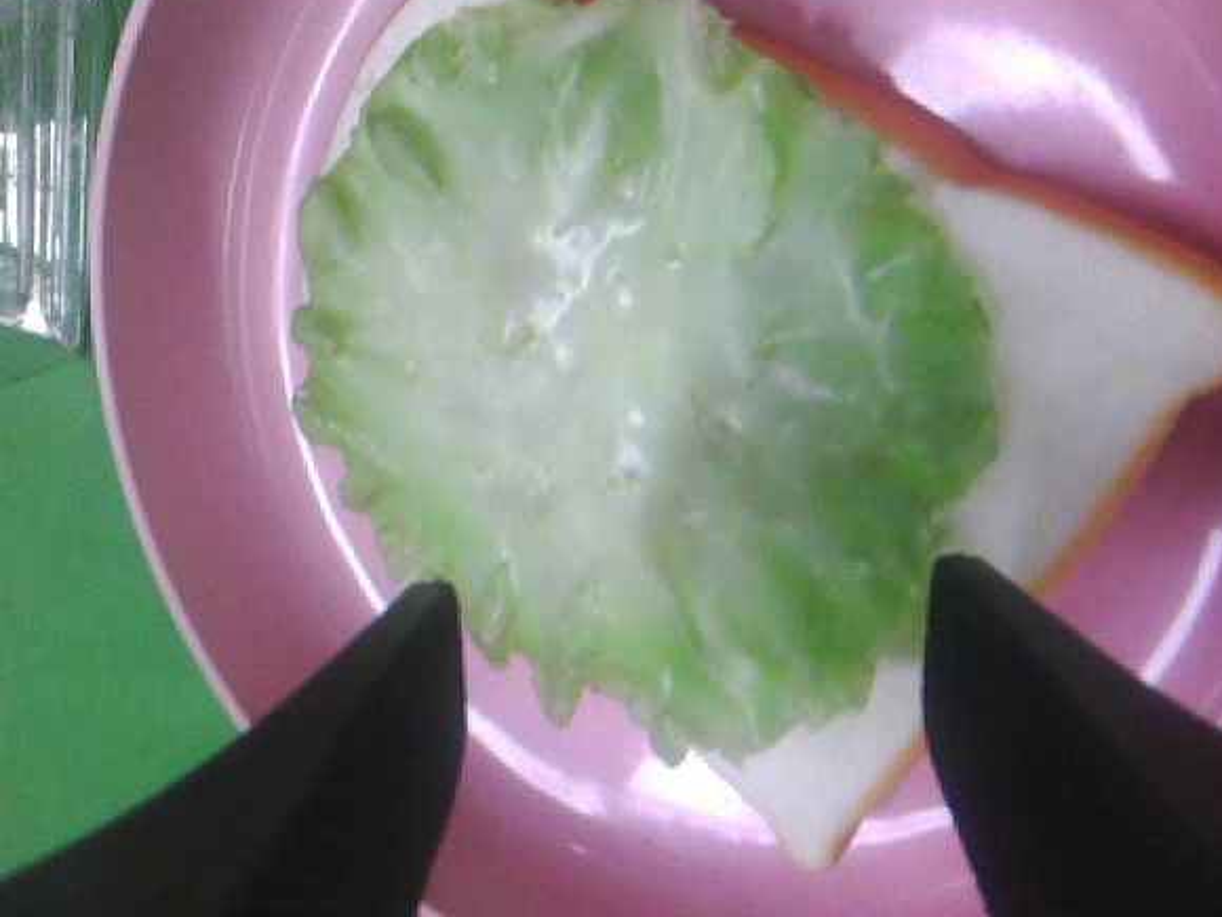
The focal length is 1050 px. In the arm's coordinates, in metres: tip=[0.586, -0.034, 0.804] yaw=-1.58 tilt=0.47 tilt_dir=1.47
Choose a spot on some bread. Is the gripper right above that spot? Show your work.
Bread: at (1096, 338)
Spot straight below the gripper: (776, 528)
Error right in the image ≈ 0.037 m
Error up in the image ≈ 0.031 m
Image right, in the arm's axes = (cos(yaw), sin(yaw)) = (cos(-1.58), sin(-1.58)) = (-0.009, -1.000)
Image up, in the arm's axes = (-sin(yaw), cos(yaw)) = (1.000, -0.009)
Move = error right · image right + error up · image up = 0.037 · (-0.009, -1.000) + 0.031 · (1.000, -0.009) = (0.031, -0.037) m
Target = tip + move = (0.586, -0.034) + (0.031, -0.037) = (0.617, -0.071) m
Length of the move = √(0.031² + (-0.037)²) = 0.048 m
Lined up (within 0.02 m)? 0.048 ≥ 0.02, so no
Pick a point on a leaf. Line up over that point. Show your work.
Leaf: at (635, 348)
Spot straight below the gripper: (776, 528)
Error right in the image ≈ -0.024 m
Error up in the image ≈ 0.022 m
Image right, in the arm's axes = (cos(yaw), sin(yaw)) = (cos(-1.58), sin(-1.58)) = (-0.009, -1.000)
Image up, in the arm's axes = (-sin(yaw), cos(yaw)) = (1.000, -0.009)
Move = error right · image right + error up · image up = -0.024 · (-0.009, -1.000) + 0.022 · (1.000, -0.009) = (0.022, 0.024) m
Target = tip + move = (0.586, -0.034) + (0.022, 0.024) = (0.608, -0.010) m
Length of the move = √(0.022² + 0.024²) = 0.033 m
Lined up already (within 0.02 m)? 0.033 ≥ 0.02, so no
